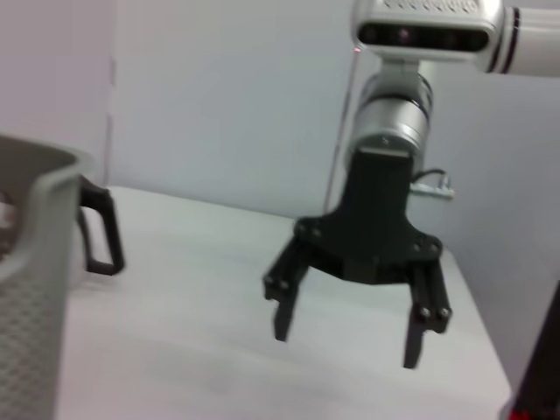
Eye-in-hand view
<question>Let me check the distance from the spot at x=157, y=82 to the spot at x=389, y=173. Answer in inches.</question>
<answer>24.3 inches</answer>
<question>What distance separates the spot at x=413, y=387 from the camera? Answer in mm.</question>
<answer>474 millimetres</answer>
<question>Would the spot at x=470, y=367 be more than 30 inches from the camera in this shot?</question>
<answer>no</answer>
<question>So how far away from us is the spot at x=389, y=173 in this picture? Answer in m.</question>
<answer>0.349 metres</answer>
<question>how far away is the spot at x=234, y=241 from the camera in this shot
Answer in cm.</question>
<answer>74.4 centimetres</answer>
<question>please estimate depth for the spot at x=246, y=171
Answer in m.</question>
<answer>0.889 metres</answer>
